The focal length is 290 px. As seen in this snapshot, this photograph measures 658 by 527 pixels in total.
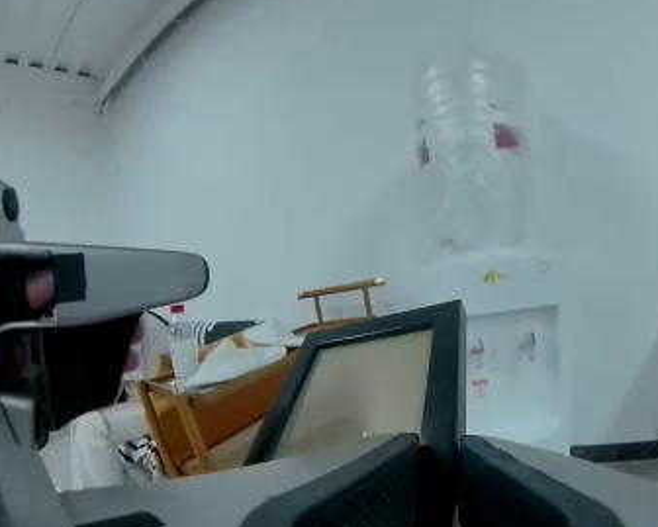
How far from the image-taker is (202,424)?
30.85 inches

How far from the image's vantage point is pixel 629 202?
1.855 feet

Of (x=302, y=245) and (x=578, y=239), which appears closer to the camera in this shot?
(x=578, y=239)

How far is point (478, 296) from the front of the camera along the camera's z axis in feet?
1.65

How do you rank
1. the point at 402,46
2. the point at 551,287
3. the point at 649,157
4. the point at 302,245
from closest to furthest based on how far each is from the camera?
the point at 551,287, the point at 649,157, the point at 402,46, the point at 302,245

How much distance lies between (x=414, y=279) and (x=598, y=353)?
0.69 metres

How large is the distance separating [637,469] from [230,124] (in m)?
2.44

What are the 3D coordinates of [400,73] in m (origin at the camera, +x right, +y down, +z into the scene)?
(0.222, -0.722, 1.009)

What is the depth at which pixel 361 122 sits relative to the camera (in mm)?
1123

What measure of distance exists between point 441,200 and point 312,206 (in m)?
0.76

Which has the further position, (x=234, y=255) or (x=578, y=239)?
(x=234, y=255)

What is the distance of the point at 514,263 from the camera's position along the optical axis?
478 mm

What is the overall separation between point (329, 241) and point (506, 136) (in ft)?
2.75

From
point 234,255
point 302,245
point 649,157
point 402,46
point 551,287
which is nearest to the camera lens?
point 551,287

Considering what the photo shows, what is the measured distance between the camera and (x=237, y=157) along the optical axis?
62.29 inches

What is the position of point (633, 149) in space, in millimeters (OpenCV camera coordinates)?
(862, -383, 545)

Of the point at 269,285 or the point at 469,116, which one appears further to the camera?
the point at 269,285

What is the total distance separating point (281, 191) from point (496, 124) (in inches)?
41.12

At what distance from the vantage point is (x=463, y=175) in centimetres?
55.4

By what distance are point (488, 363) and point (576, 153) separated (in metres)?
0.71

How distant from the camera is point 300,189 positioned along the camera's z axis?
1328 mm

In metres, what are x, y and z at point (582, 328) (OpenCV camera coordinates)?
(0.774, 0.198, 0.673)

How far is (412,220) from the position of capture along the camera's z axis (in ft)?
3.34
